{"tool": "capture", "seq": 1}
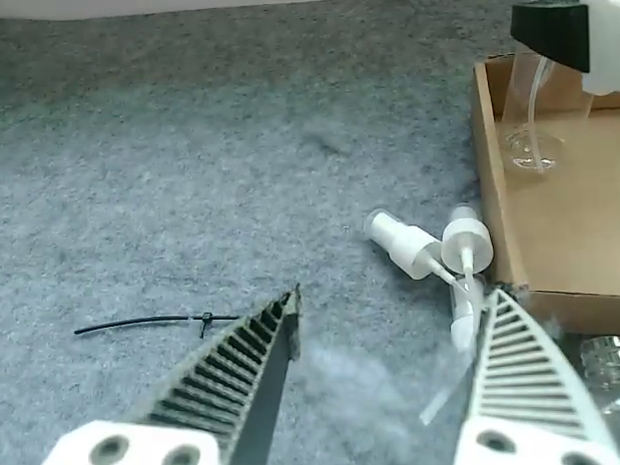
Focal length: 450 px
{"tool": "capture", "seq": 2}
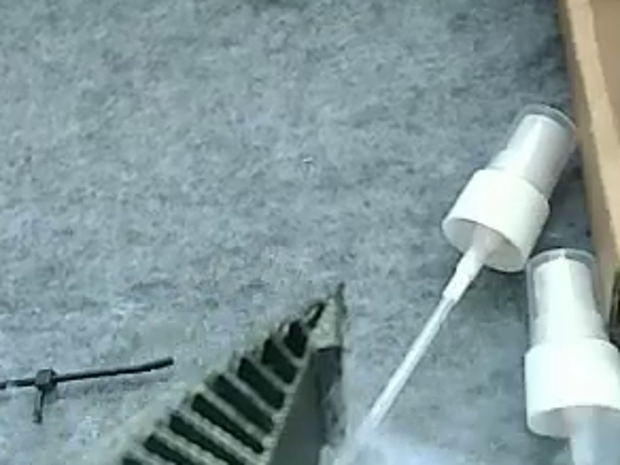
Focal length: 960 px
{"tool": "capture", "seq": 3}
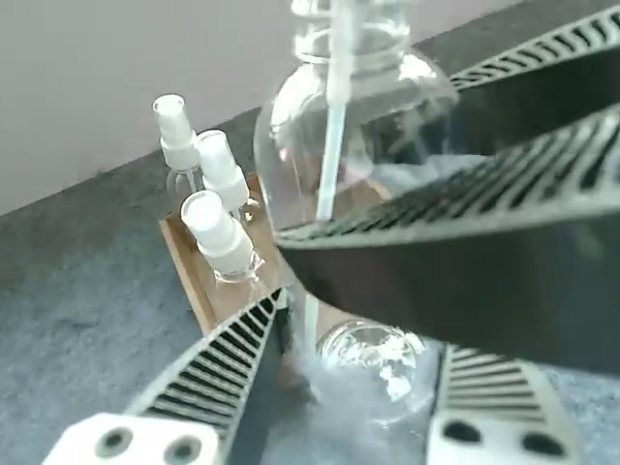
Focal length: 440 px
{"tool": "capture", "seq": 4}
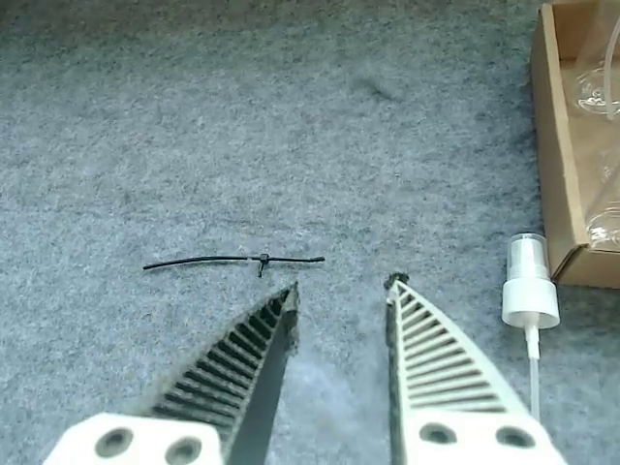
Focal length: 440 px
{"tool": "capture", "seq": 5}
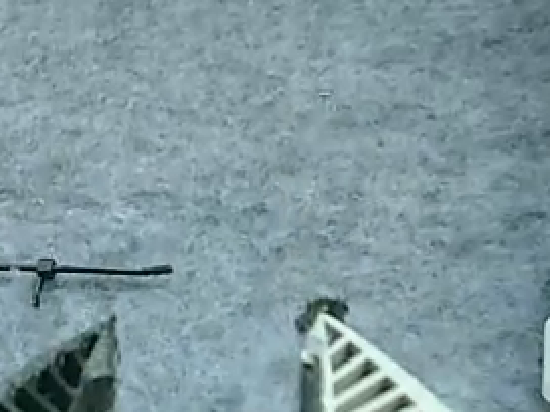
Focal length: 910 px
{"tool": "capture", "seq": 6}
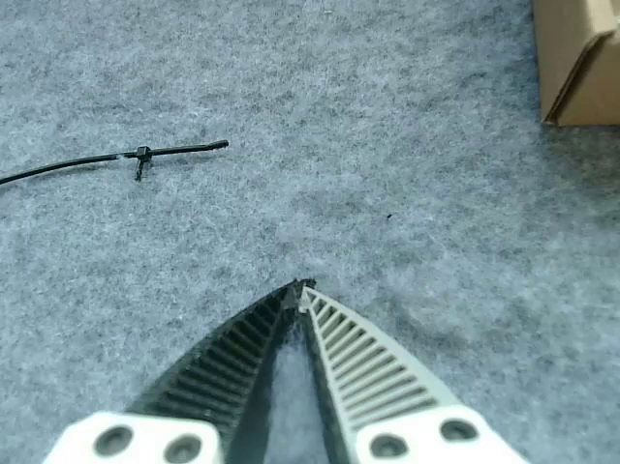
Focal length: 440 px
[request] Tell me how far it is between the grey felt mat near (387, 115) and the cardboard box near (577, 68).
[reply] 60 mm
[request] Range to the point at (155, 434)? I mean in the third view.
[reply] 75 mm
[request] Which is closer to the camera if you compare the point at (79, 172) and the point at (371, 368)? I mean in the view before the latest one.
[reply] the point at (371, 368)
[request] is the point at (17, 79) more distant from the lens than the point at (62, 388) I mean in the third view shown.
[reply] yes
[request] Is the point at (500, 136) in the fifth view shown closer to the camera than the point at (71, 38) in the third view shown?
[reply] yes
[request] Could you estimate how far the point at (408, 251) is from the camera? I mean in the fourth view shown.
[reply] 237 mm
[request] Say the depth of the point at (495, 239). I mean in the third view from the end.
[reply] 229 mm
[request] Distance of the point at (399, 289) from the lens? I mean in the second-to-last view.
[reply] 236 mm
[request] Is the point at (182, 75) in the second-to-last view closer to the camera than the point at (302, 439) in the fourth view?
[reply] no
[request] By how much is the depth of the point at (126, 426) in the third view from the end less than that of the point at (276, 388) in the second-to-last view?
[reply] 149 mm
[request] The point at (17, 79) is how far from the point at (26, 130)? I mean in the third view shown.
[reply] 50 mm
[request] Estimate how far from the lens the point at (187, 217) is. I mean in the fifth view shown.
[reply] 250 mm
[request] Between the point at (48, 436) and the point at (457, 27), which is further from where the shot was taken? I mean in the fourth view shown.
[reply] the point at (457, 27)
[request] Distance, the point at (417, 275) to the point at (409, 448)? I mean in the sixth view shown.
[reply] 74 mm
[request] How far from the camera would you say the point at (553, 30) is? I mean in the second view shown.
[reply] 279 mm
